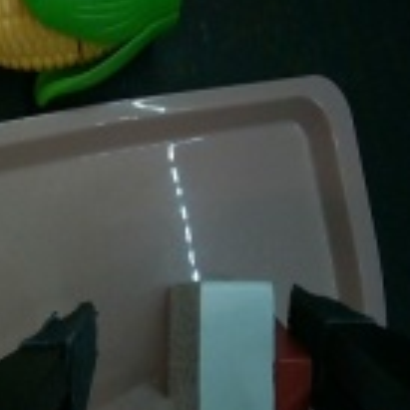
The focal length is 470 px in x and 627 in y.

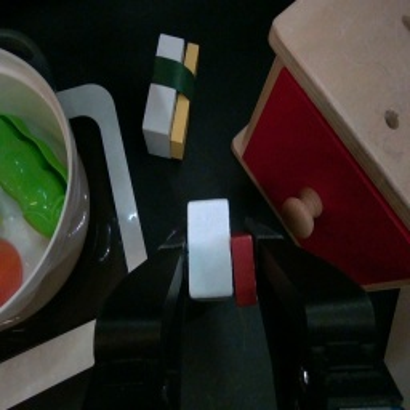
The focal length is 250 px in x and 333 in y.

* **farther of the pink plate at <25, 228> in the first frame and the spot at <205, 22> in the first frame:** spot at <205, 22> in the first frame
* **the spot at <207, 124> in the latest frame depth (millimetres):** 274
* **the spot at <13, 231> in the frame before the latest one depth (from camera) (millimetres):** 204
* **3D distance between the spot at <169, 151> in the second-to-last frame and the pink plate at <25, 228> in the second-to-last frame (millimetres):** 74
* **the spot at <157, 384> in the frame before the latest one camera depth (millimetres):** 219
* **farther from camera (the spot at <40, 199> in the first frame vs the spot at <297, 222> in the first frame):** spot at <297, 222> in the first frame
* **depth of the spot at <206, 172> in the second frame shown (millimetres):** 261
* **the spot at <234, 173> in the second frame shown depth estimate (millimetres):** 263
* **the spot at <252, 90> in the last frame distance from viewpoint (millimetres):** 289
